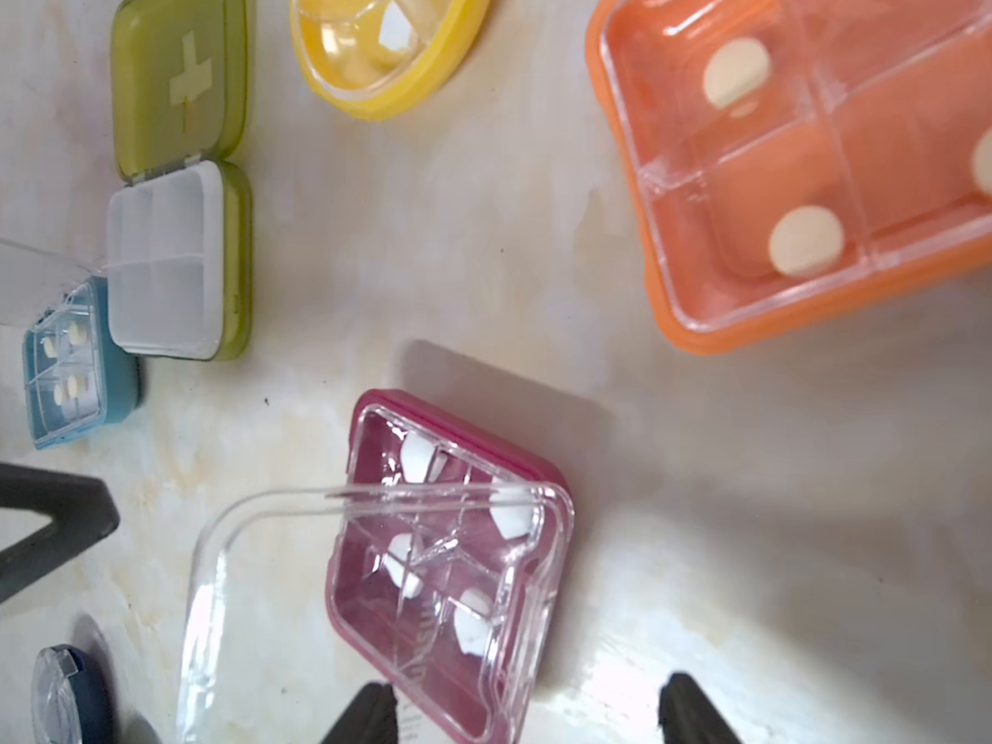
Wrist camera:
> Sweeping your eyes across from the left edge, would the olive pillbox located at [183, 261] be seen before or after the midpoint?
before
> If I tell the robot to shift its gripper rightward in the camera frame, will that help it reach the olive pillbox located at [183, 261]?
no
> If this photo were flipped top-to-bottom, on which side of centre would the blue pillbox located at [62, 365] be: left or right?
left
